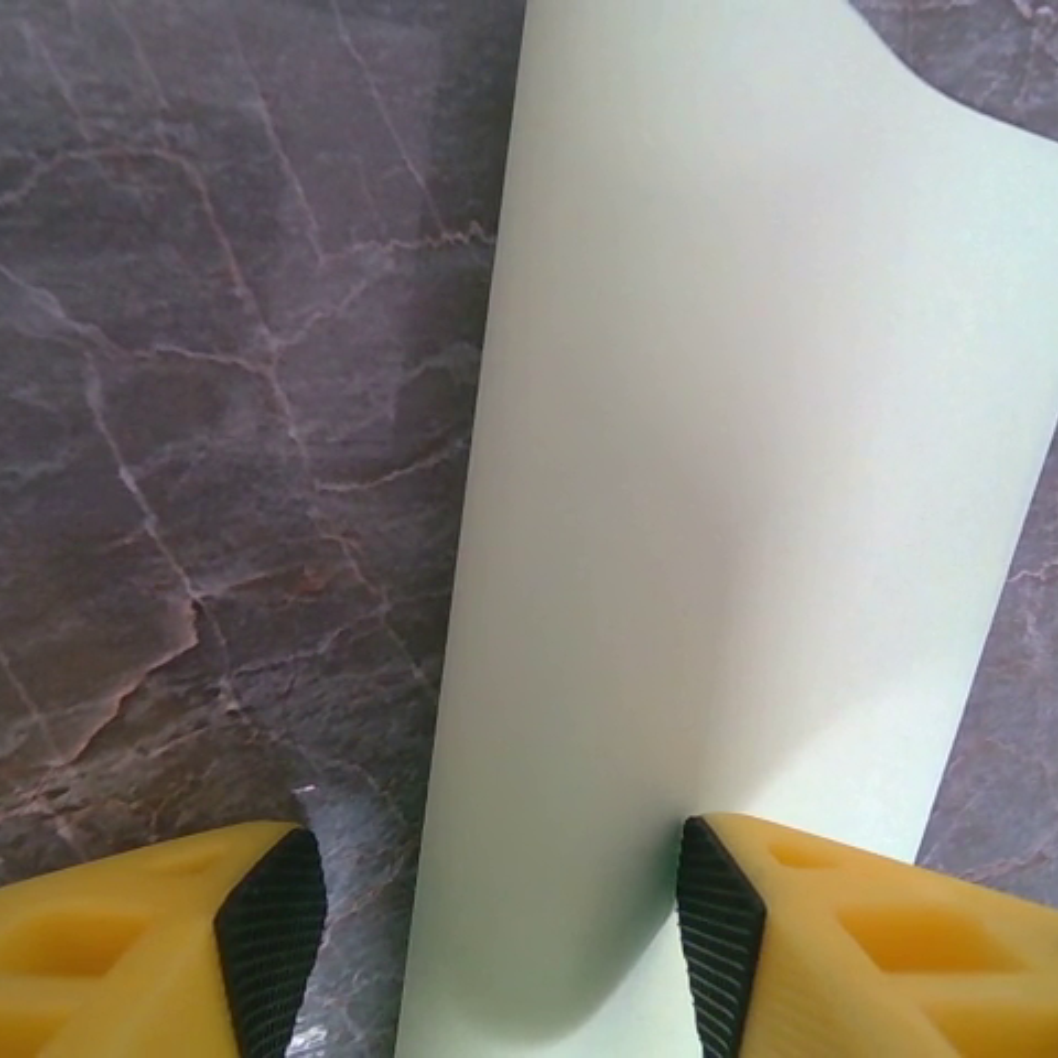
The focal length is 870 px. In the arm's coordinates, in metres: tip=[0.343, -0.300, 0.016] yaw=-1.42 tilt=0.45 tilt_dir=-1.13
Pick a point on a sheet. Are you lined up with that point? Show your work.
Sheet: pixel (754, 508)
Where the gripper would land: (482, 841)
Offset right in the picture: about 0.035 m
Offset up in the picture: about 0.034 m
Picture right, in the arm's axes = (cos(yaw), sin(yaw)) = (cos(-1.42), sin(-1.42)) = (0.150, -0.989)
Picture up, in the arm's axes = (-sin(yaw), cos(yaw)) = (0.989, 0.150)
Move = offset right * picture right + offset up * picture up = 0.035 * (0.150, -0.989) + 0.034 * (0.989, 0.150) = (0.039, -0.030) m
Target = tip + move = (0.343, -0.300) + (0.039, -0.030) = (0.382, -0.330) m
Length of the move = sqrt(0.039^2 + (-0.030)^2) = 0.049 m
Lined up (within 0.02 m)? 0.049 >= 0.02, so no
